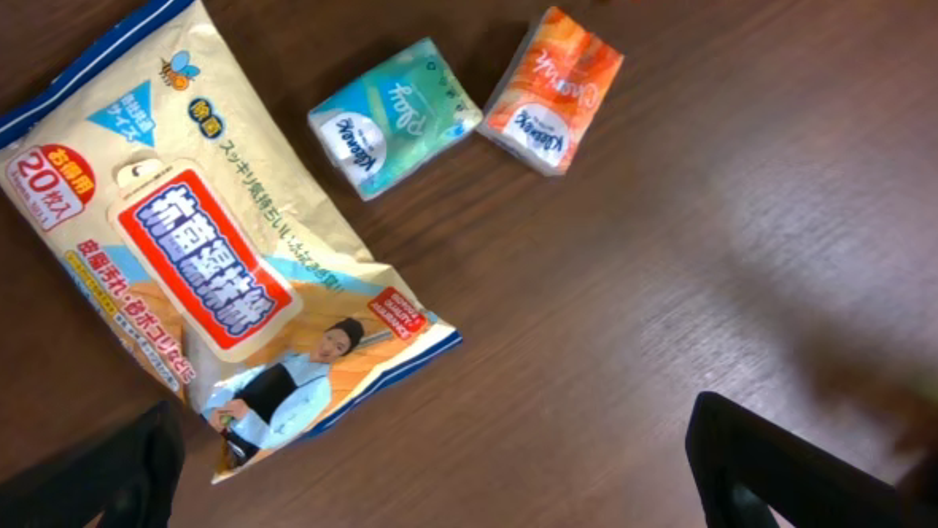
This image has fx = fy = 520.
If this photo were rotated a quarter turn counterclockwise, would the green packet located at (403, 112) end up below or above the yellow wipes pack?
Above

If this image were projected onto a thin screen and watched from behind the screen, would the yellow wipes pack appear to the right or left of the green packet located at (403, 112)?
Right

